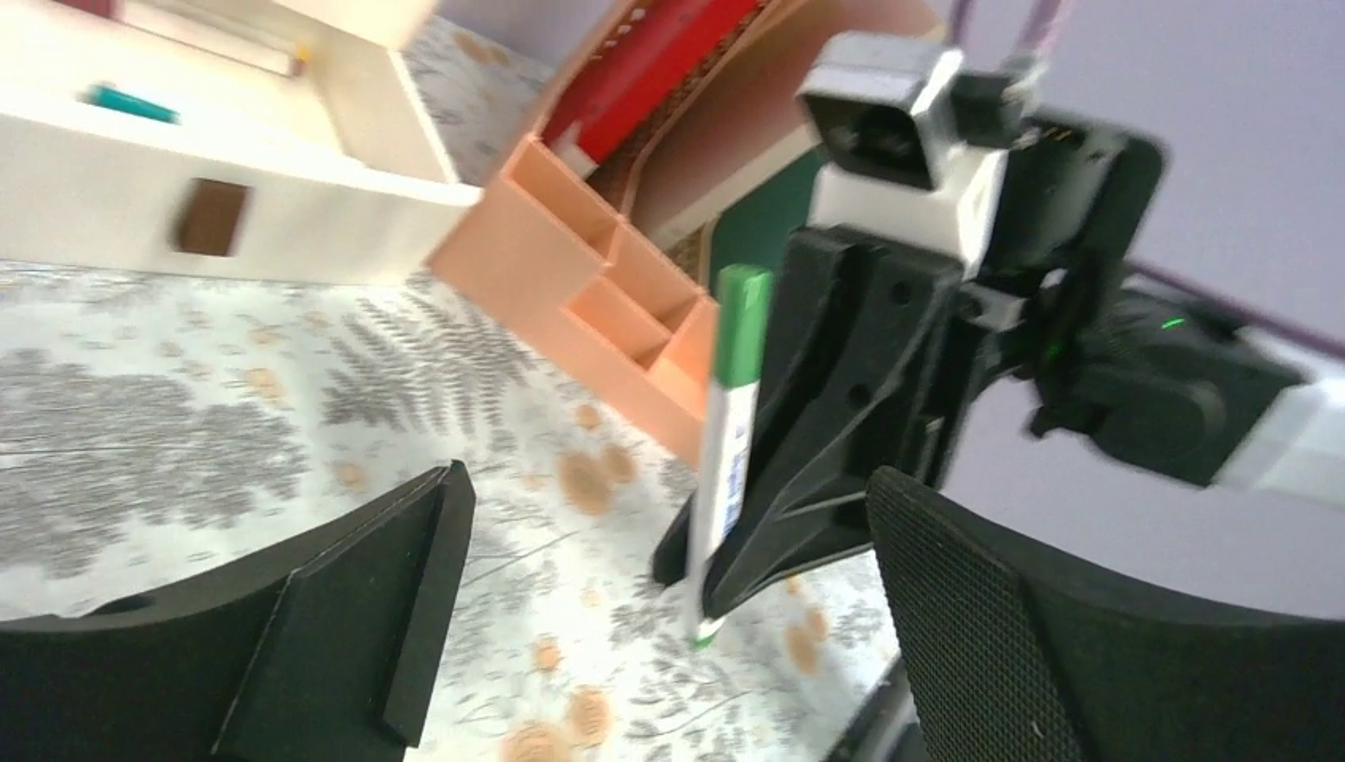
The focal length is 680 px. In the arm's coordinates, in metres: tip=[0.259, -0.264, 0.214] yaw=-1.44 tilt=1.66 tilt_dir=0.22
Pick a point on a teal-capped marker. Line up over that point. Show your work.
Teal-capped marker: at (744, 281)
Spot straight below the gripper: (277, 733)
Gap right in the picture: about 0.001 m
Gap up in the picture: about 0.045 m
Picture right, in the arm's axes = (cos(yaw), sin(yaw)) = (cos(-1.44), sin(-1.44)) = (0.130, -0.991)
Picture up, in the arm's axes = (-sin(yaw), cos(yaw)) = (0.991, 0.130)
Move = gap right * picture right + gap up * picture up = 0.001 * (0.130, -0.991) + 0.045 * (0.991, 0.130) = (0.045, 0.005) m
Goal = tip + move = (0.259, -0.264) + (0.045, 0.005) = (0.304, -0.259) m
Length of the move = sqrt(0.045^2 + 0.005^2) = 0.045 m
Already lined up (within 0.02 m)? 0.045 >= 0.02, so no
